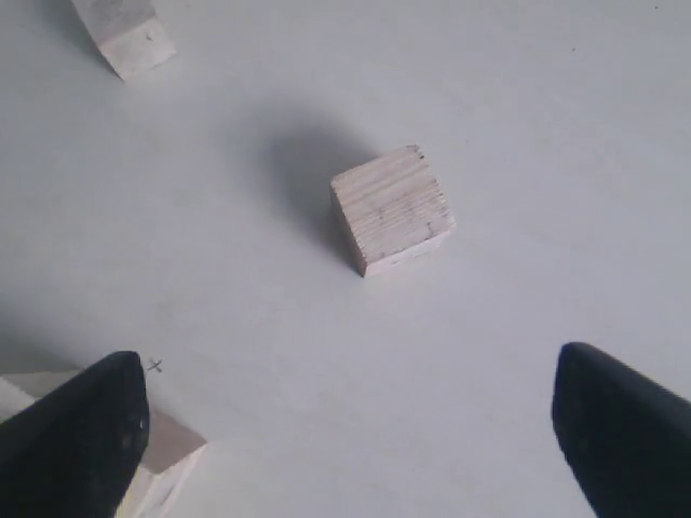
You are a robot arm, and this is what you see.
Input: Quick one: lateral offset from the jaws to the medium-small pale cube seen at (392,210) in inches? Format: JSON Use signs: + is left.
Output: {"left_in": -1.0}
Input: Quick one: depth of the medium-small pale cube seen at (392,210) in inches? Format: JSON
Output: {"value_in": 10.5}
